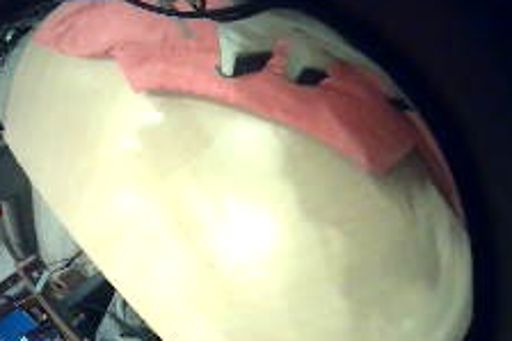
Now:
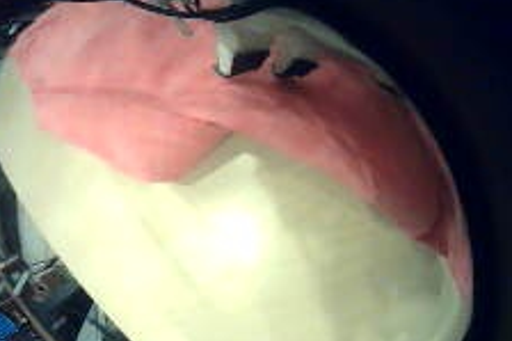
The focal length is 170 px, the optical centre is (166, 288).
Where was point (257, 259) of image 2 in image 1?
[274, 242]
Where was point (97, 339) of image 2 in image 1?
[116, 333]
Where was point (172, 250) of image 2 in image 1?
[193, 236]
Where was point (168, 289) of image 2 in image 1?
[188, 276]
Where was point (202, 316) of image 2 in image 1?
[222, 302]
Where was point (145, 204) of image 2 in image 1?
[165, 194]
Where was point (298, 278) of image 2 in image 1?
[314, 259]
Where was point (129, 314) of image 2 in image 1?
[149, 303]
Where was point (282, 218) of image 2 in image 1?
[296, 201]
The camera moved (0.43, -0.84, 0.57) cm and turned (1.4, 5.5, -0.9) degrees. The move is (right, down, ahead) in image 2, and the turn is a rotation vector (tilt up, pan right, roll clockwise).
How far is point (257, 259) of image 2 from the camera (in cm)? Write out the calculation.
Same point in image 1: (274, 242)
Lens distortion: too large to triangulate
Estimated depth ≈ 9.6 cm
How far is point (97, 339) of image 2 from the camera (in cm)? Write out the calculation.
Same point in image 1: (116, 333)
Lens distortion: small
Corrected for the turn = (116, 333) rotated by (-1.4, -5.5, 0.9) degrees = (97, 338)
Disparity in y = 338 - 339 = -1 px, too small to triangulate
Estimated depth ≈ 78.2 cm
